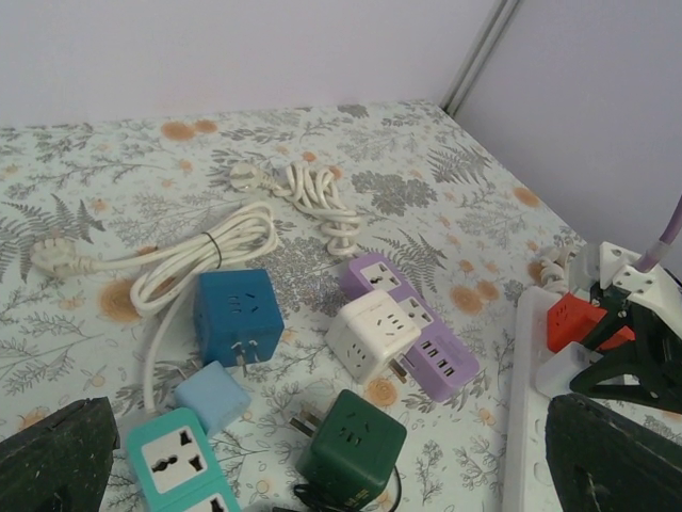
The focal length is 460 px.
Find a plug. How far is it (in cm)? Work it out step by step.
Location: (371, 335)
Endpoints: (339, 358), (400, 308)
Size in pixels = √((400 - 339)² + (358 - 308)²) = 79 px
Real size ≈ 7.1 cm
Distance = focal length · real size / size in pixels = 460 · 7.1 / 79 = 41.3 cm
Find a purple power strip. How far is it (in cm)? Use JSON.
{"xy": [440, 363], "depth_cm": 42.7}
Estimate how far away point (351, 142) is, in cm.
68.6
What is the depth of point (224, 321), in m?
0.353
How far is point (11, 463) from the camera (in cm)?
6.6
